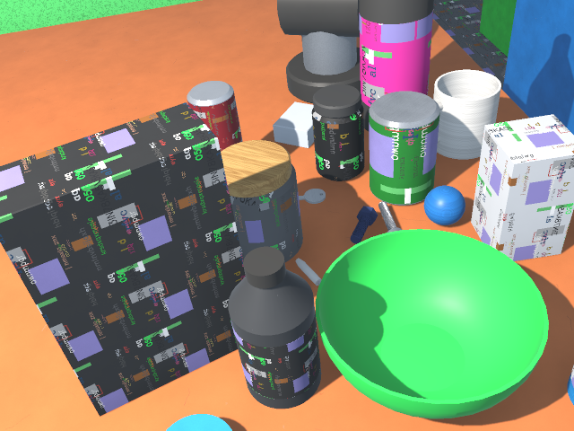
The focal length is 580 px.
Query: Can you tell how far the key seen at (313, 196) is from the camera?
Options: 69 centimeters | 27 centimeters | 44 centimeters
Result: 69 centimeters
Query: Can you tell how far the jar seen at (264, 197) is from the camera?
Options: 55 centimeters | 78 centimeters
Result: 55 centimeters
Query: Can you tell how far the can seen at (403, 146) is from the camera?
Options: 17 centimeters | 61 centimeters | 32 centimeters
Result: 61 centimeters
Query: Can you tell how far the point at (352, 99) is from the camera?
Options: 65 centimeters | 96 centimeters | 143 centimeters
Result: 65 centimeters
